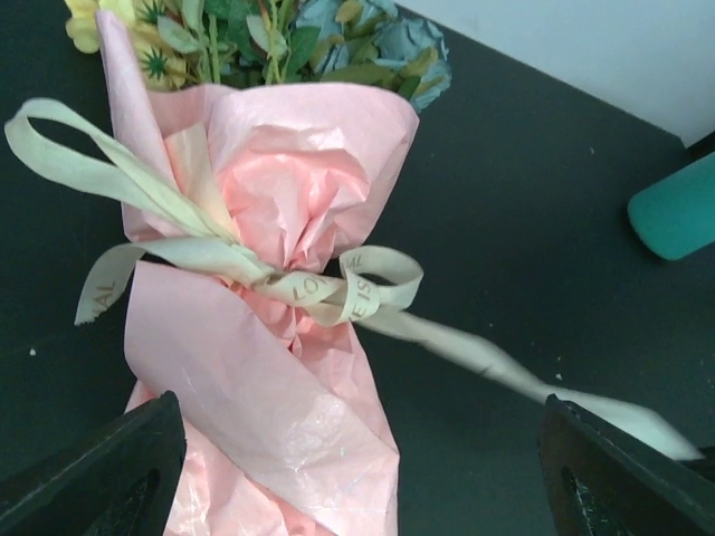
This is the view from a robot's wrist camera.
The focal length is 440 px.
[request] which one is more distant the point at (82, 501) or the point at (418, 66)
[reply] point at (418, 66)
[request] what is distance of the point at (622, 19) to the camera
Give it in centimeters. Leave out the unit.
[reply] 60.5
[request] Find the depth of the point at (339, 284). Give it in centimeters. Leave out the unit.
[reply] 25.1
